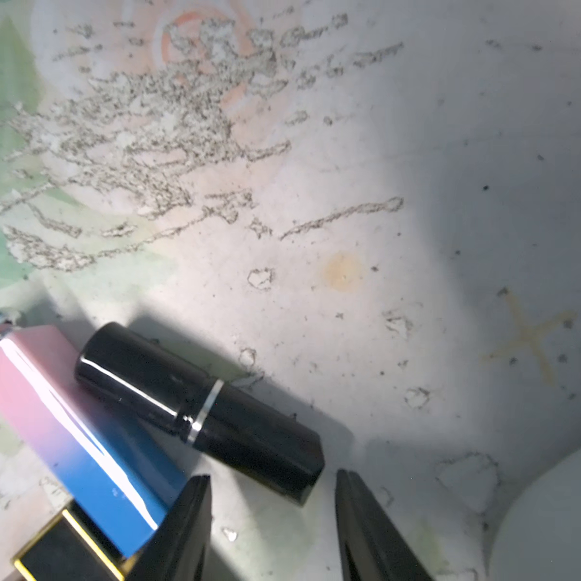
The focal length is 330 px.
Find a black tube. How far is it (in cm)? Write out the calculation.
Position in the image: (130, 372)
Opposite edges: (85, 346), (319, 474)
Size in the image = sqrt((319 - 85)**2 + (474 - 346)**2) = 267 px
Physical size ~ 7.7 cm
Depth = focal length * physical size / size in the image = 330 * 7.7 / 267 = 9.5 cm
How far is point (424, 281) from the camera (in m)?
0.106
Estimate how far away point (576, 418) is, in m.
0.106
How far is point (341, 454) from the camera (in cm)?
10.9
